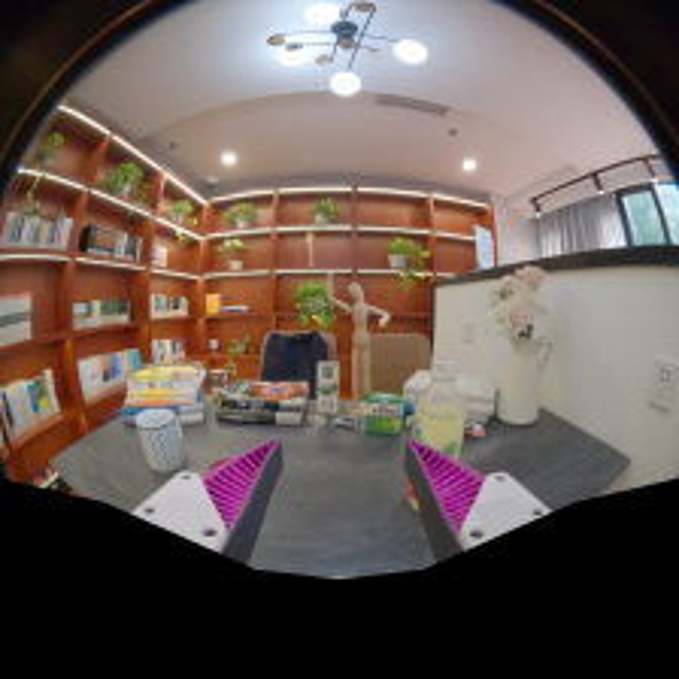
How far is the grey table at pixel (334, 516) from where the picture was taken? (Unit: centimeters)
Approx. 30 cm
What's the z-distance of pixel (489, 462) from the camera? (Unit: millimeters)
Approx. 395 mm
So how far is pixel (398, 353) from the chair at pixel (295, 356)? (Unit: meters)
Approx. 0.50 m
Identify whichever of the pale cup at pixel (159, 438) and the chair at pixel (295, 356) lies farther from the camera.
The chair
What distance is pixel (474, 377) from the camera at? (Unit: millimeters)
Approx. 667 mm
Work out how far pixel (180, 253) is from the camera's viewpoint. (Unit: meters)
Approx. 2.30 m
